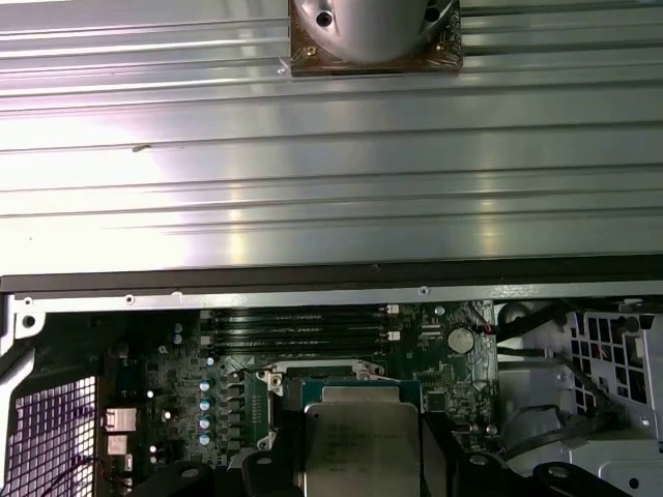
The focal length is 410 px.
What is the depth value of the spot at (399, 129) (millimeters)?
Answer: Looks like 379 millimeters.
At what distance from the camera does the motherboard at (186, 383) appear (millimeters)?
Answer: Maybe 334 millimeters.
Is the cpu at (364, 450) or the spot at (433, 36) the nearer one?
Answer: The cpu at (364, 450), by the look of it.
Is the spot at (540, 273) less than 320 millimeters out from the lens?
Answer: Yes
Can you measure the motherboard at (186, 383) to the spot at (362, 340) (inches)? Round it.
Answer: approx 6 inches
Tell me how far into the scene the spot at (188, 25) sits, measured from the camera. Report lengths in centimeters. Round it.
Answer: I'd estimate 40 centimeters.
